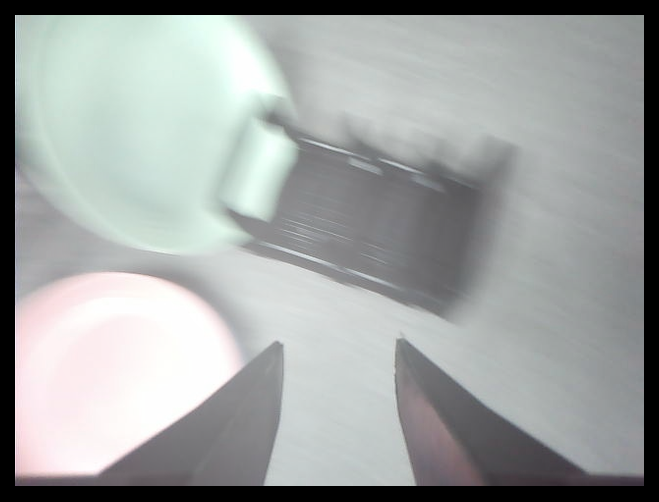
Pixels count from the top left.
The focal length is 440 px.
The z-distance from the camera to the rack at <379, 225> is 367 millimetres.
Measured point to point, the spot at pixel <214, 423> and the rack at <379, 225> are 298 millimetres apart.
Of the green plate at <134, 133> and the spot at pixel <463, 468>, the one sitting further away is the green plate at <134, 133>.
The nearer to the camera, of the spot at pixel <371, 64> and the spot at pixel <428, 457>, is the spot at pixel <428, 457>.
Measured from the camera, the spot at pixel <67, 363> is 372 millimetres away.
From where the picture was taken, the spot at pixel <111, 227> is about 296 millimetres away.
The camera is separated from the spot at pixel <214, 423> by 80 millimetres.
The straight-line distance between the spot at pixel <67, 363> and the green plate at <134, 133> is 202 millimetres.
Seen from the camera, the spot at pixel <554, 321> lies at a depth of 341 millimetres.
